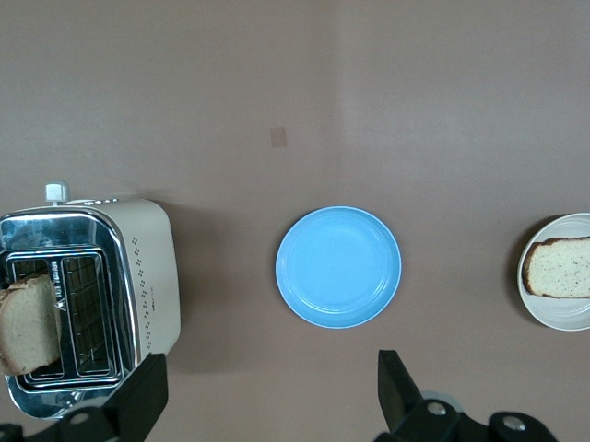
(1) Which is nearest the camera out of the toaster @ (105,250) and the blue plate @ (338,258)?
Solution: the toaster
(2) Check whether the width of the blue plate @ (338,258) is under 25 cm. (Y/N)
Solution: Y
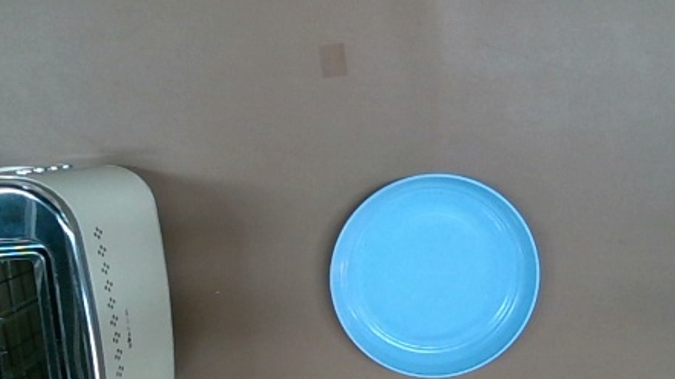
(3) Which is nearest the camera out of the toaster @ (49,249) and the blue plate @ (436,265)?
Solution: the toaster
